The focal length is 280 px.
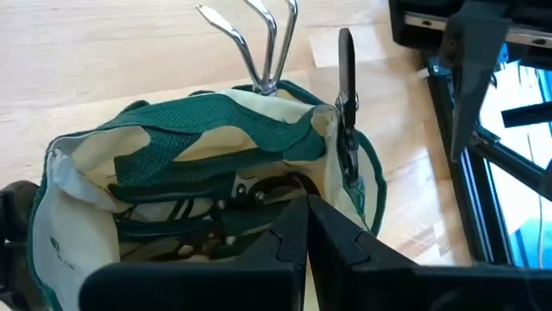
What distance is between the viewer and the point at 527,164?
1.095 feet

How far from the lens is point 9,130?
7.55 inches

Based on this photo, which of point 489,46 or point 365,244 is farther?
point 489,46

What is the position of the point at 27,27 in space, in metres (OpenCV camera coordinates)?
(-0.182, -0.095, 0.200)

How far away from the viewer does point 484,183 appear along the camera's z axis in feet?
1.347

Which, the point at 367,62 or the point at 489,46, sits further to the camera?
the point at 367,62

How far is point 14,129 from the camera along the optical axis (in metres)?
0.193

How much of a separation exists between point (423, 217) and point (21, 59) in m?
0.449

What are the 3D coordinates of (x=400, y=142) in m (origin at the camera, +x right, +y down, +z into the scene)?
(0.163, -0.020, 0.372)

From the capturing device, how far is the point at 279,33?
0.298m

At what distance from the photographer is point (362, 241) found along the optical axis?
68 millimetres

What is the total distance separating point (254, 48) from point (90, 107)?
0.156m

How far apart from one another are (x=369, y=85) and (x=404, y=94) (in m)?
0.064

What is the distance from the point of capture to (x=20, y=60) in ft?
0.647

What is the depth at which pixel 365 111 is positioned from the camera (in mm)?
346

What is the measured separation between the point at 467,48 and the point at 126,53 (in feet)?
0.799

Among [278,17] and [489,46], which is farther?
[278,17]
